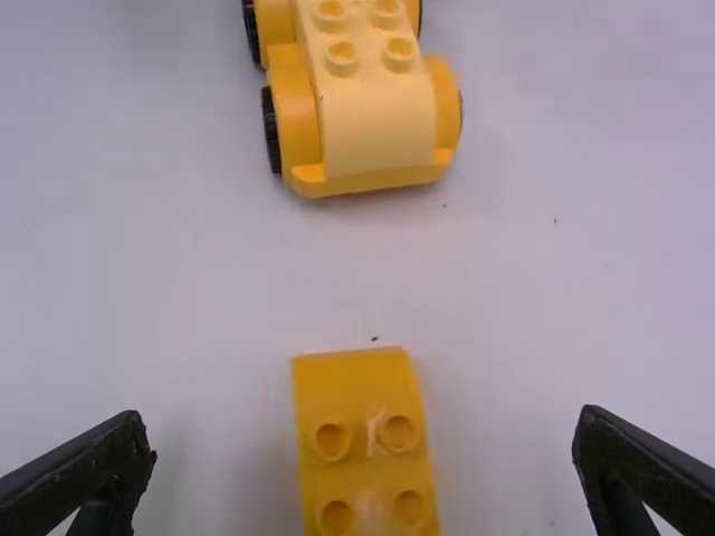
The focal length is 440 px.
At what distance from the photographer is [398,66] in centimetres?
11.9

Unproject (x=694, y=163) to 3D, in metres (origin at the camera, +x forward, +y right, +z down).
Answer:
(0.173, 0.134, -0.044)

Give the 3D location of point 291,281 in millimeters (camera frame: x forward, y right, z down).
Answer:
(137, -21, 3)

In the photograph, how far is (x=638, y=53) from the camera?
192mm

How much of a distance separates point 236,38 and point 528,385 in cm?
16.4

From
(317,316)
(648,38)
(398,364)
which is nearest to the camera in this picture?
(398,364)

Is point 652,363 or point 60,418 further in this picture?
point 652,363

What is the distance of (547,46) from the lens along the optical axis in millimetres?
187

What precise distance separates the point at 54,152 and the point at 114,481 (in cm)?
11.4

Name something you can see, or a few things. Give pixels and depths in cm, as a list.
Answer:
- small yellow block (363, 391): 10.4 cm

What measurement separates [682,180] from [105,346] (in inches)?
8.31

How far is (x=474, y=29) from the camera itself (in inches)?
7.32

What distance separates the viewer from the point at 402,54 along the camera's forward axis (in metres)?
0.123

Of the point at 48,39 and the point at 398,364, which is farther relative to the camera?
the point at 48,39

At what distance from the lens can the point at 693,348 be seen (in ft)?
0.472

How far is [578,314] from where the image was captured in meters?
0.144

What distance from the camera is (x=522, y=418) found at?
0.425 ft

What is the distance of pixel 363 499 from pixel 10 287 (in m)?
0.116
